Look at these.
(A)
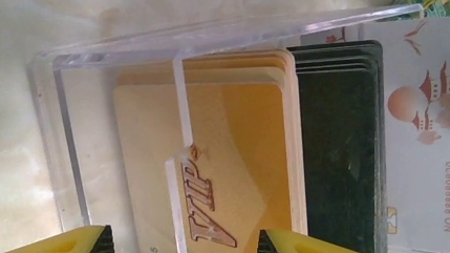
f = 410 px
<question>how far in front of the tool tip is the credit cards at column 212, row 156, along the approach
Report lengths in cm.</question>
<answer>3.2 centimetres.</answer>
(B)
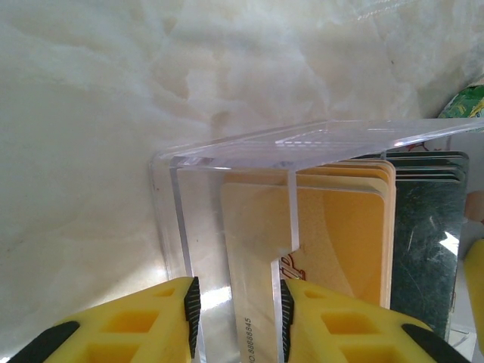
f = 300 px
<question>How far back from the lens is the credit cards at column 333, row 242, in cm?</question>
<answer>9.2 centimetres.</answer>
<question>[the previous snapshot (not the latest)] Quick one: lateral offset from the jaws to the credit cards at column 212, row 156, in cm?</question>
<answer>0.8 centimetres to the right.</answer>
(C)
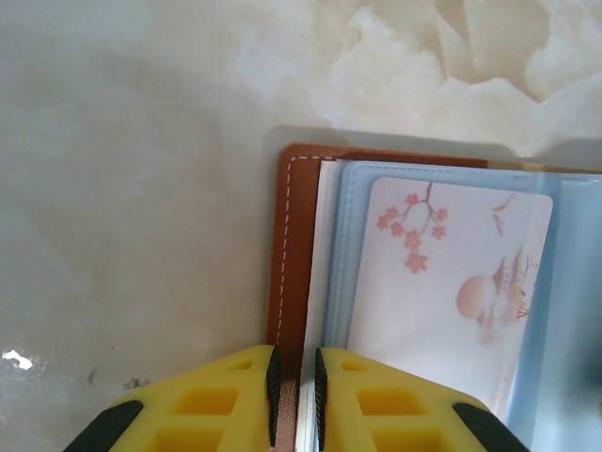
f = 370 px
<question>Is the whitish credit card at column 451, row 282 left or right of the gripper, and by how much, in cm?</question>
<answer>4.3 centimetres to the right.</answer>
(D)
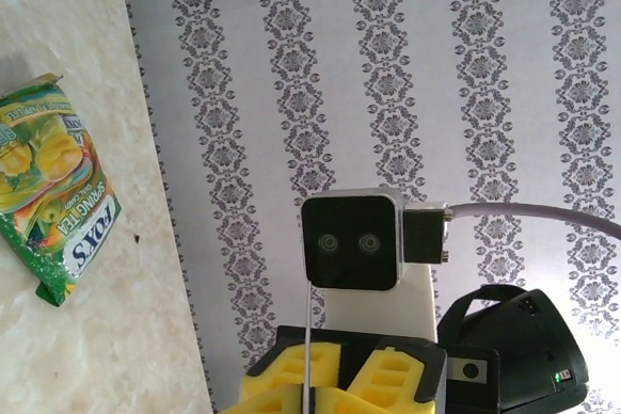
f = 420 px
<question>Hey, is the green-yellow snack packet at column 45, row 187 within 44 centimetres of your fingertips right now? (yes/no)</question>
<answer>Yes.</answer>
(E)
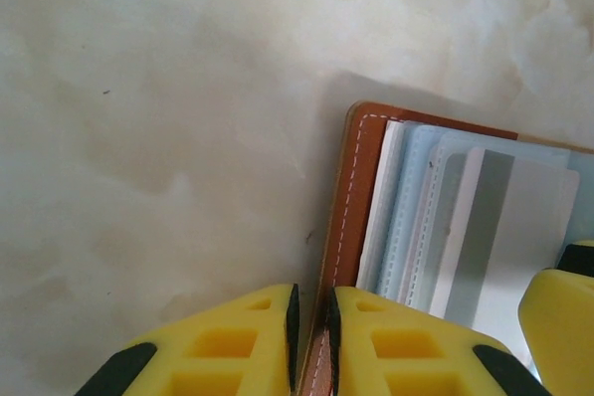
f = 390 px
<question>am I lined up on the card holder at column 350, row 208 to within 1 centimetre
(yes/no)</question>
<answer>No.</answer>
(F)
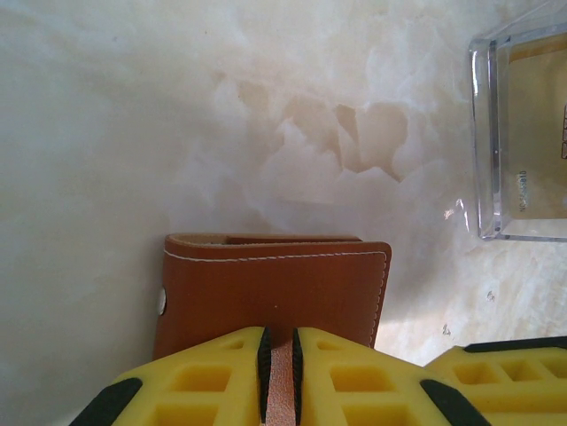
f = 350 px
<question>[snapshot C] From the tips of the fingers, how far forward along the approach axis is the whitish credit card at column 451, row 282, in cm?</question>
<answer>1.7 centimetres.</answer>
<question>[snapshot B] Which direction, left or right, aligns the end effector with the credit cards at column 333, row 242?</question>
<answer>Right.</answer>
